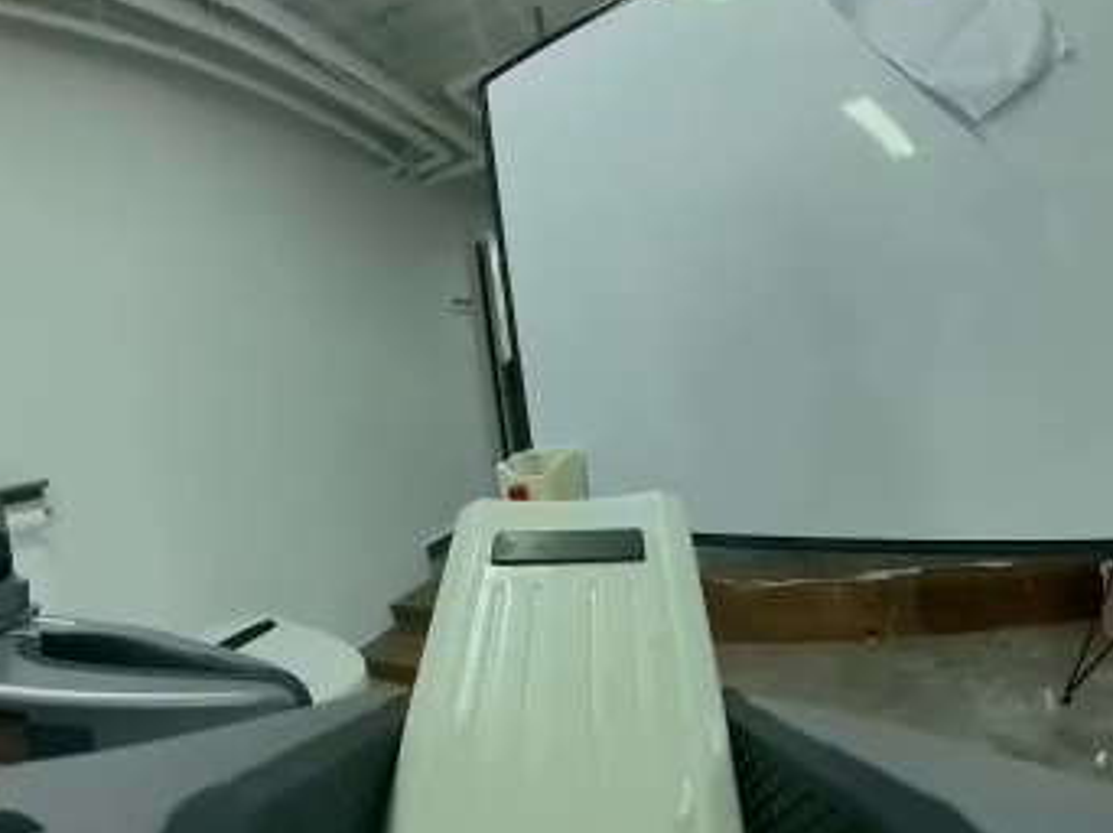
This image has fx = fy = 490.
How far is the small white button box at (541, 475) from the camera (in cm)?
82.4
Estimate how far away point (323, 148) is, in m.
2.10
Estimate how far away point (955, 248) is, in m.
0.48
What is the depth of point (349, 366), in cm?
225.4
